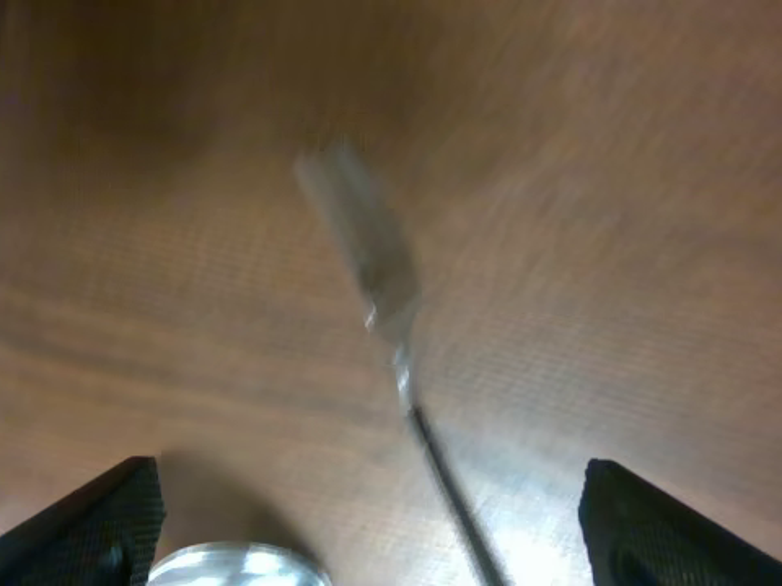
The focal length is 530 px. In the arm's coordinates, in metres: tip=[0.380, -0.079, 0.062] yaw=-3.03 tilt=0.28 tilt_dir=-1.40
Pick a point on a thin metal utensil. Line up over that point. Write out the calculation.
Thin metal utensil: at (339, 184)
Spot straight below the gripper: (369, 369)
Offset right in the picture ≈ -0.009 m
Offset up in the picture ≈ 0.056 m
Picture right, in the arm's axes = (cos(yaw), sin(yaw)) = (cos(-3.03), sin(-3.03)) = (-0.994, -0.111)
Picture up, in the arm's axes = (-sin(yaw), cos(yaw)) = (0.111, -0.994)
Move = offset right × picture right + offset up × picture up = -0.009 × (-0.994, -0.111) + 0.056 × (0.111, -0.994) = (0.015, -0.055) m
Target = tip + move = (0.380, -0.079) + (0.015, -0.055) = (0.395, -0.134) m
Distance to move = √(0.015² + (-0.055)²) = 0.057 m
Lined up to begin with (within 0.02 m)? 0.057 ≥ 0.02, so no
